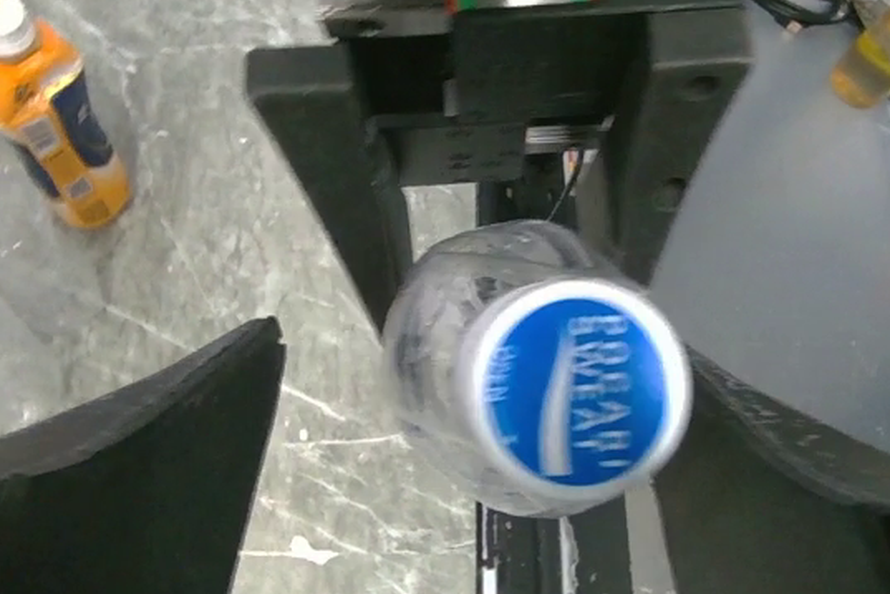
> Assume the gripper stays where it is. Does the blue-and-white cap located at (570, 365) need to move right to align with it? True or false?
False
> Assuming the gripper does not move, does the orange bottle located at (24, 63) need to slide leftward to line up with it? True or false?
False
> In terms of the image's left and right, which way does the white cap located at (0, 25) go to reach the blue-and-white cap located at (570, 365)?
Right
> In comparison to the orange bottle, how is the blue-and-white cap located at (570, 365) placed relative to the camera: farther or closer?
Closer
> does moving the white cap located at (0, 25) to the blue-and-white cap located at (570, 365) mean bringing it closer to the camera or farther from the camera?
Closer
